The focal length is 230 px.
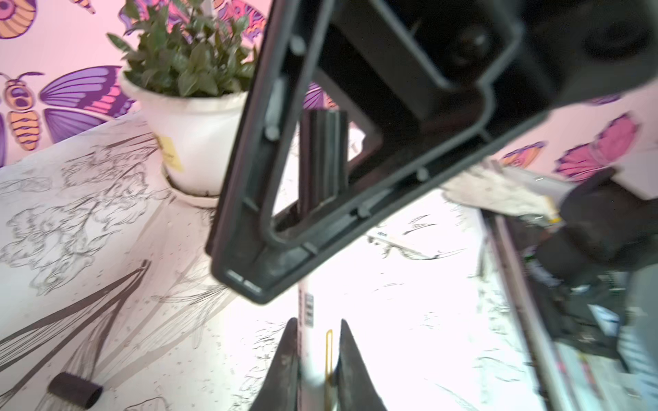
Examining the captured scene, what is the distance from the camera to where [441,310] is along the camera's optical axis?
0.279m

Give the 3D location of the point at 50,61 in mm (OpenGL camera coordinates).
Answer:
(-405, 199, -351)

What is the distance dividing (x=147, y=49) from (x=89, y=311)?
24.4 centimetres

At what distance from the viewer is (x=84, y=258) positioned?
0.255 meters

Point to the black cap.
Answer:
[322,160]

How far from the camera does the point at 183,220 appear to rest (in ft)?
1.022

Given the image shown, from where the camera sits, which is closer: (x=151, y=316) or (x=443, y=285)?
(x=151, y=316)

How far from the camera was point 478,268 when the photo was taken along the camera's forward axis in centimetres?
33.3

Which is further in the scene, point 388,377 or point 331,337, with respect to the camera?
point 388,377

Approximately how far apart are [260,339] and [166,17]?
1.031 feet

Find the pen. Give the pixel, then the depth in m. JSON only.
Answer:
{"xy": [308, 306], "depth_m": 0.061}

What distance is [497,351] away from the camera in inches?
10.12

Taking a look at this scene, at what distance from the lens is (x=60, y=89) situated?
0.371 meters

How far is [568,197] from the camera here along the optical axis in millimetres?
277

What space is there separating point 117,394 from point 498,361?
0.364m

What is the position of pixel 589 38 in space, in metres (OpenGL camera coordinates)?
(0.048, 0.027, -0.041)

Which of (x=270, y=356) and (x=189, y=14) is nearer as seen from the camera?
(x=270, y=356)

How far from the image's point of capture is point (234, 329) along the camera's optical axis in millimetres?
231

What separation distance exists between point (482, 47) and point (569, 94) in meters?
0.021
